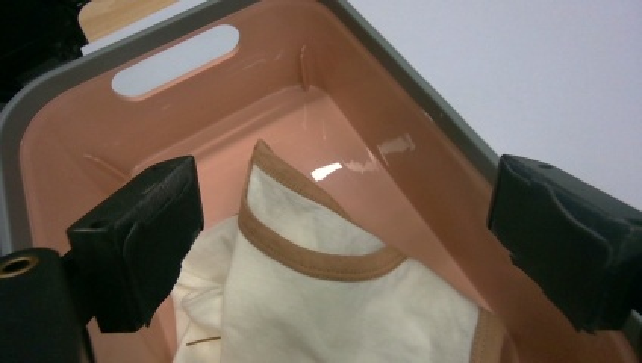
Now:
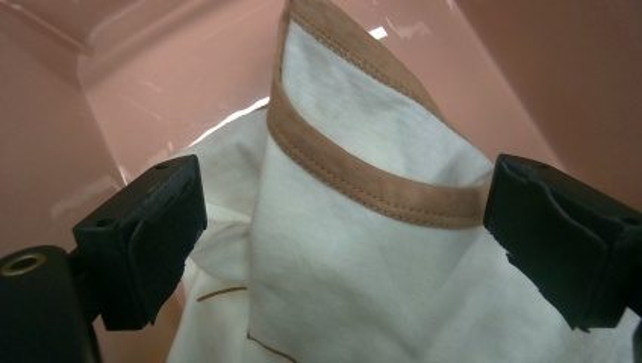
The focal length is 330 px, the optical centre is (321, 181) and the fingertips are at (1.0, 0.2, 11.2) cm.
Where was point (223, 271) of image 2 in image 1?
[205, 319]
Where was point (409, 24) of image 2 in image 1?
[347, 163]
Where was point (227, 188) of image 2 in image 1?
[213, 267]
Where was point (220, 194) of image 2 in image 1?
[208, 271]
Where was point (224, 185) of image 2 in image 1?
[211, 265]
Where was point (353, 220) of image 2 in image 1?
[286, 279]
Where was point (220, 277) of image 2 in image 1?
[203, 324]
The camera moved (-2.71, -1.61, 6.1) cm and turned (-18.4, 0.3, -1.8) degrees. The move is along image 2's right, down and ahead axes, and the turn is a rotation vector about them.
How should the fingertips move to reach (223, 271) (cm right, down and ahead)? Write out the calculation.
Match in image 1: (205, 319)
Lens distortion: small
Corrected for the turn = (205, 319) rotated by (18.4, -0.3, 1.8) degrees = (209, 203)
Parallax in y = 203 − 271 = -68 px
Pixels from centre = 203 − 181 = 22 px
Depth = (focal length × move down − pixels from centre × move ahead) / parallax = (330 × (-1.61) − 22 × 6.1) / (-68) = (-531.3 − 134.2) / (-68) = -665.5 / (-68) = 9.8 cm
Right of the camera = (x − centre x) × depth / focal length = (223 − 321) × 9.8 / 330 = -2.9 cm
Down from the camera = (y − centre y) × depth / focal length = (271 − 181) × 9.8 / 330 = 2.7 cm
Offset = (right, down, depth) − fingertips = (-2.9, 2.7, 9.8) − (1.0, 0.2, 11.2) = (-3.9, 2.5, -1.4) cm
If I closed now, would that point be between the fingertips? no
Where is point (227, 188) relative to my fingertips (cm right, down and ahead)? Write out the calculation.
Match in image 1: (213, 267)
Lens distortion: small
Corrected for the turn = (213, 267) rotated by (18.4, -0.3, 1.8) degrees = (213, 156)
Parallax in y = 156 − 188 = -32 px
Pixels from centre = 156 − 181 = -25 px
Depth = (focal length × move down − pixels from centre × move ahead) / parallax = (330 × (-1.61) − (-25) × 6.1) / (-32) = (-531.3 − (-152.5)) / (-32) = -378.8 / (-32) = 11.8 cm
Right of the camera = (x − centre x) × depth / focal length = (227 − 321) × 11.8 / 330 = -3.4 cm
Down from the camera = (y − centre y) × depth / focal length = (188 − 181) × 11.8 / 330 = 0.3 cm
Offset = (right, down, depth) − fingertips = (-3.4, 0.3, 11.8) − (1.0, 0.2, 11.2) = (-4.4, 0.1, 0.6) cm
If I closed now, would that point be between the fingertips? maybe
